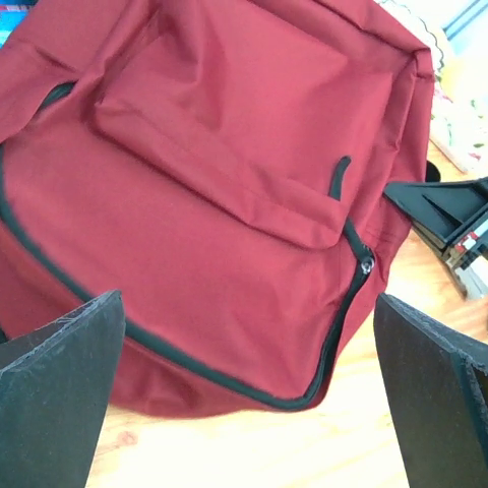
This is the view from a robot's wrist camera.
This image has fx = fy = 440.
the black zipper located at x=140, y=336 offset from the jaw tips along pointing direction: 2 inches
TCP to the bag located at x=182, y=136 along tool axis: 8 inches
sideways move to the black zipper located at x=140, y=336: 3 inches to the left
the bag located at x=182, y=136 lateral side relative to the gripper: left
